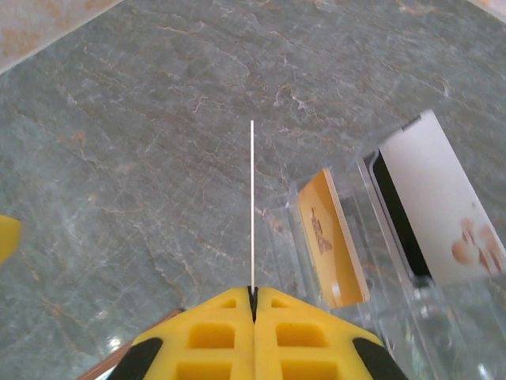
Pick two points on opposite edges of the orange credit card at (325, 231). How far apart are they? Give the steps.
True size ≈ 8.4 cm
Edge pixels: (310, 181), (349, 305)
Size in pixels = √((349 - 310)² + (305 - 181)²) = 130 px
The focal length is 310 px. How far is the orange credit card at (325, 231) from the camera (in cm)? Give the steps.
Depth = focal length × true size / size in pixels = 310 × 8.4 / 130 = 20.0 cm
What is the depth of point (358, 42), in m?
0.331
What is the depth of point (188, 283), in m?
0.265
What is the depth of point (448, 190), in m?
0.157
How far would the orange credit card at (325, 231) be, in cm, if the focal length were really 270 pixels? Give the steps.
Depth = focal length × true size / size in pixels = 270 × 8.4 / 130 = 17.4 cm
